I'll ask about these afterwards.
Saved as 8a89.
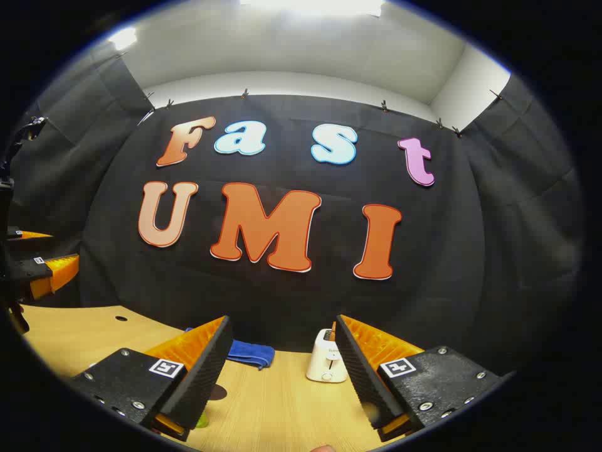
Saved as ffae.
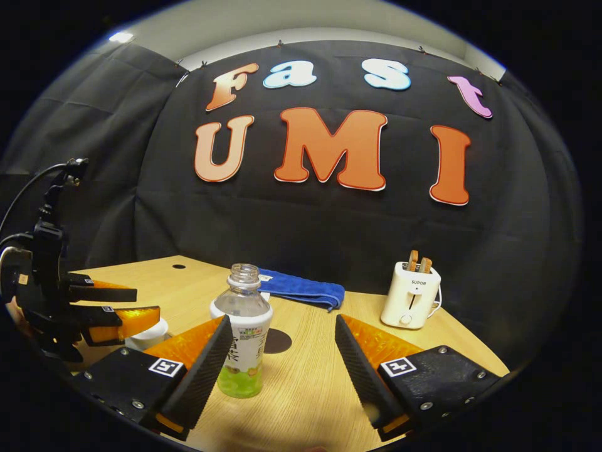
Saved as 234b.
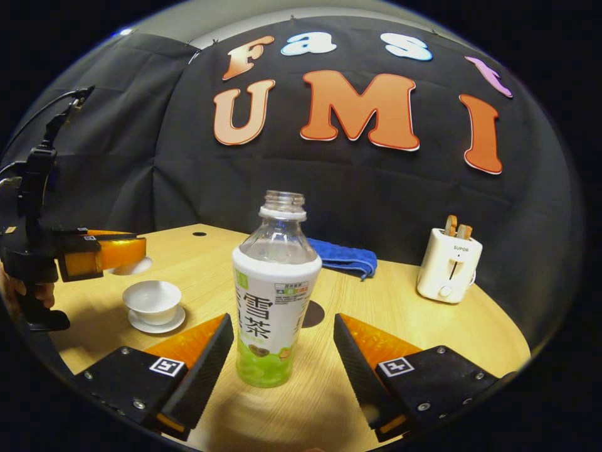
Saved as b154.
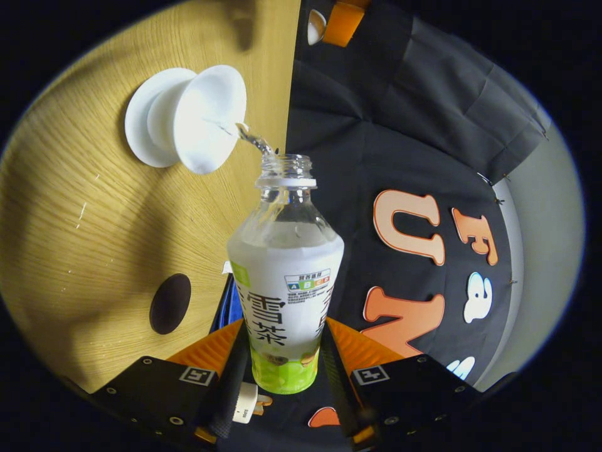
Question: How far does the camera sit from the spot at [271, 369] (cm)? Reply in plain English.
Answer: Estimated at 10.3 centimeters.

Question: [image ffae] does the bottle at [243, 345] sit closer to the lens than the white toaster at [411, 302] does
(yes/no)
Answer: yes

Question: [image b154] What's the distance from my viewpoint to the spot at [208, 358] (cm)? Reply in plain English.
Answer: 7.6 centimeters.

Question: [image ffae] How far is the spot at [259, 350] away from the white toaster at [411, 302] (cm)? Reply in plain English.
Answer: That's roughly 35.6 centimeters.

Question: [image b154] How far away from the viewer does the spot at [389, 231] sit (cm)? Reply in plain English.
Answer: I'd say 58.4 centimeters.

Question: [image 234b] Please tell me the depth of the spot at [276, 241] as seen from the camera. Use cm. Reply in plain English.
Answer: I'd say 11.9 centimeters.

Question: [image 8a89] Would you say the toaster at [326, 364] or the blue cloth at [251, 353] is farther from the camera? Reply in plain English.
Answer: My answer is the blue cloth.

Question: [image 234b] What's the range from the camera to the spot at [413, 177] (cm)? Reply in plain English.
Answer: Around 46.4 centimeters.

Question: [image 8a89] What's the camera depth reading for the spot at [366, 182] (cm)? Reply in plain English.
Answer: The depth is 73.1 centimeters.

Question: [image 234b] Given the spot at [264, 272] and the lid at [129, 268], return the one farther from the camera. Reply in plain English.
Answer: The lid at [129, 268] is further away.

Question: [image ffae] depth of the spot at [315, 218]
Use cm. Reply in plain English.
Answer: It's 60.5 centimeters away.

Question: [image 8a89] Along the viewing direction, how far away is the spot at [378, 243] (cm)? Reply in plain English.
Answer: It's 65.2 centimeters away.

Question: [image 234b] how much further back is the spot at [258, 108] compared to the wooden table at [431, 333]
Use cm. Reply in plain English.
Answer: Approximately 33.4 centimeters.

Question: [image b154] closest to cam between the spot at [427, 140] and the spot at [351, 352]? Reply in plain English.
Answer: Going with the spot at [351, 352].

